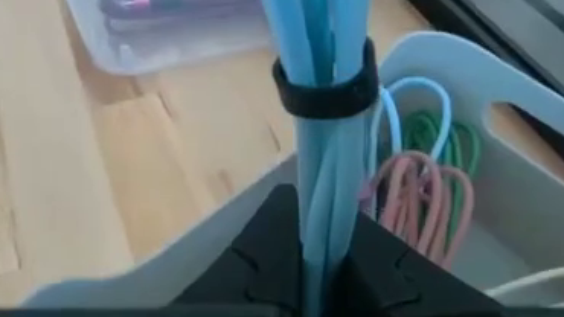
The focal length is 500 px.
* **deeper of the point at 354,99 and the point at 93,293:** point at 93,293
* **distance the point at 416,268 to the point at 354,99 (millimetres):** 25
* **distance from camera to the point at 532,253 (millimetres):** 220
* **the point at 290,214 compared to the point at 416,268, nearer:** point at 416,268
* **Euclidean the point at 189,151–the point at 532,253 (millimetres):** 161
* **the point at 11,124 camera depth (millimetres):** 243
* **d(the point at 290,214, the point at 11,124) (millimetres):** 209
